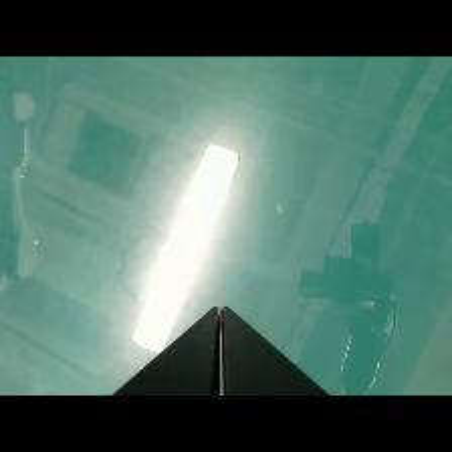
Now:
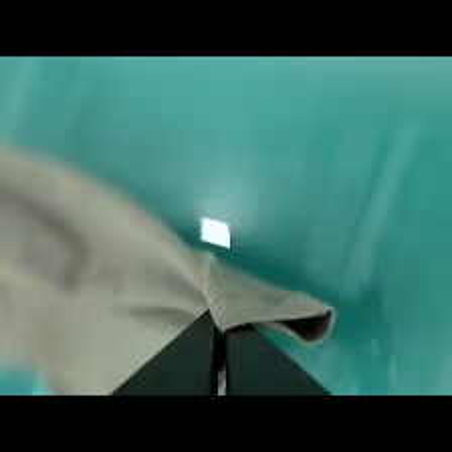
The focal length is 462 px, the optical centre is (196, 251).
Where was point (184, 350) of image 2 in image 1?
on the gripper
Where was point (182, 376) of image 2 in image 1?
on the gripper
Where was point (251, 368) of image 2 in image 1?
on the gripper
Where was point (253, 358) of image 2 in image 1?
on the gripper
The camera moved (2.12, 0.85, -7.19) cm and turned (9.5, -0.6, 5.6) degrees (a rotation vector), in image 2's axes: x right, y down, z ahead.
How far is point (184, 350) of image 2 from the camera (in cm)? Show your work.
In image 1: it moves with the camera, so can't triangulate
Estimated depth ≈ 12.8 cm
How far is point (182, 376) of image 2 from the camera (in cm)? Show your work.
In image 1: it moves with the camera, so can't triangulate
Estimated depth ≈ 11.2 cm
